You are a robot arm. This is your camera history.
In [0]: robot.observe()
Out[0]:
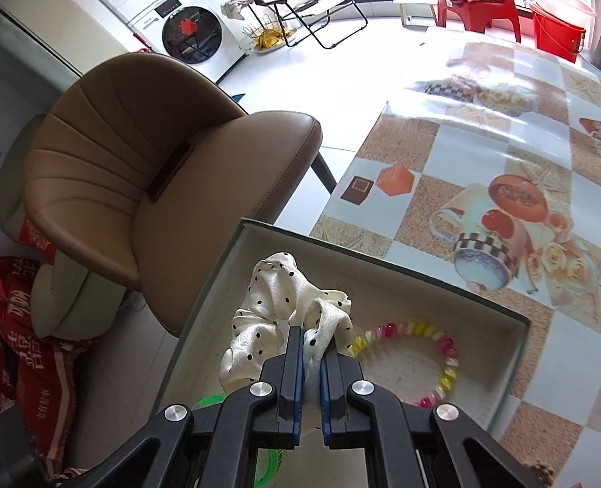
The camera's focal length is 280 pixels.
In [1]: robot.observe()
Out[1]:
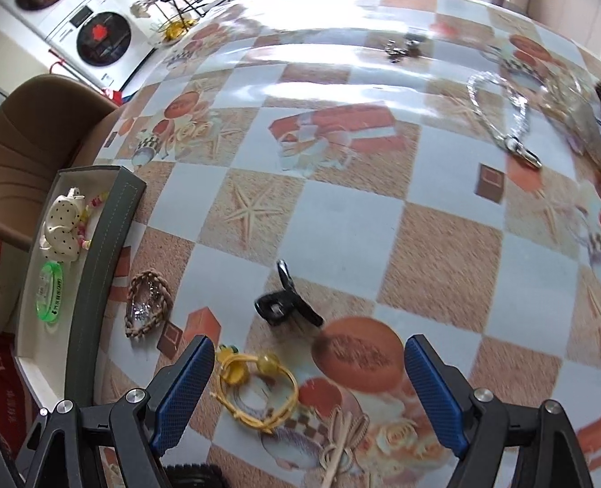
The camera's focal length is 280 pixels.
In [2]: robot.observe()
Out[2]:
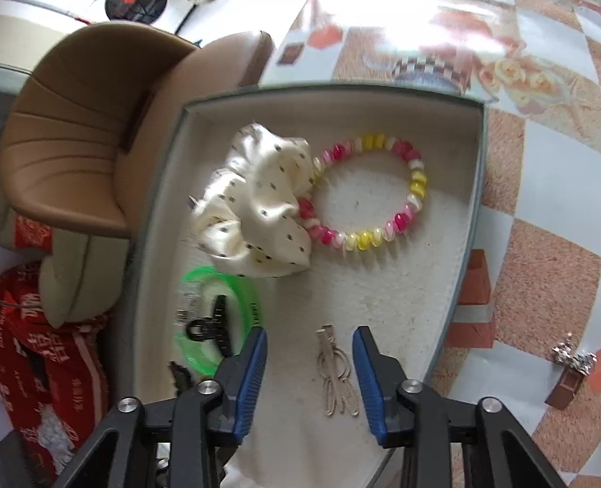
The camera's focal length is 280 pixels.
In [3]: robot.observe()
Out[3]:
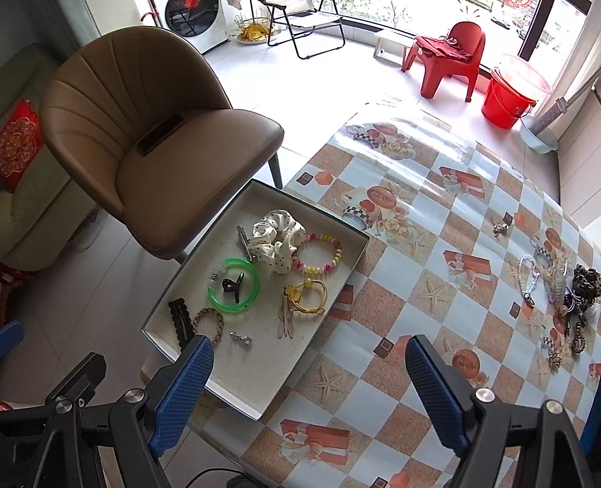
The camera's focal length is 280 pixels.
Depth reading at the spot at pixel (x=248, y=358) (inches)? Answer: 13.7 inches
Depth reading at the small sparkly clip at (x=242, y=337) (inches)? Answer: 14.0 inches
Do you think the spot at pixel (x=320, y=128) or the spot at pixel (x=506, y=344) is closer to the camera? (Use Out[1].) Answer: the spot at pixel (x=506, y=344)
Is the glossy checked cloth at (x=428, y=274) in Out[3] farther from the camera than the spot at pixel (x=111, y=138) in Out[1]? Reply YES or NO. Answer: YES
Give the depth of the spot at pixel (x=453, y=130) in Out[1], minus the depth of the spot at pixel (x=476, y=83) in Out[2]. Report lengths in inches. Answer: 1.5 inches
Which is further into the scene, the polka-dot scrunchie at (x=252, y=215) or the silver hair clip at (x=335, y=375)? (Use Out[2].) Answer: the silver hair clip
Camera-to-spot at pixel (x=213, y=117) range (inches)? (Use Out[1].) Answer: 9.3 inches
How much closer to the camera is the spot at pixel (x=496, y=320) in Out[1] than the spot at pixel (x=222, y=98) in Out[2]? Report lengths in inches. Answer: 1.9 inches
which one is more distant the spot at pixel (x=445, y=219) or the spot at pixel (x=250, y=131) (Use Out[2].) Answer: the spot at pixel (x=250, y=131)
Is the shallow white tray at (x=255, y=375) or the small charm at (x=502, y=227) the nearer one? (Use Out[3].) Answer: the shallow white tray
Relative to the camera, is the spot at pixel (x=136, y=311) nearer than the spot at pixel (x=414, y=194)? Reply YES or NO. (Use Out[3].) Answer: NO
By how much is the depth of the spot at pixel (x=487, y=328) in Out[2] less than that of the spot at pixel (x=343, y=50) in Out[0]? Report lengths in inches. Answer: 48.9 inches
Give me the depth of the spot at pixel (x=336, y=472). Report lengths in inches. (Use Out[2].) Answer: 5.3 inches
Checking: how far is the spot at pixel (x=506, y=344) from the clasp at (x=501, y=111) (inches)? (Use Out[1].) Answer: 6.7 inches
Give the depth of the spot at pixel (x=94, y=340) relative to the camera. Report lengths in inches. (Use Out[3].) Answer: 35.8 inches
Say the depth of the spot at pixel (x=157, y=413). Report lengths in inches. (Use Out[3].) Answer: 2.6 inches
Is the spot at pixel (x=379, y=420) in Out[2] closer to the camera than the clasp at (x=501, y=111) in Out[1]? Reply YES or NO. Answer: YES
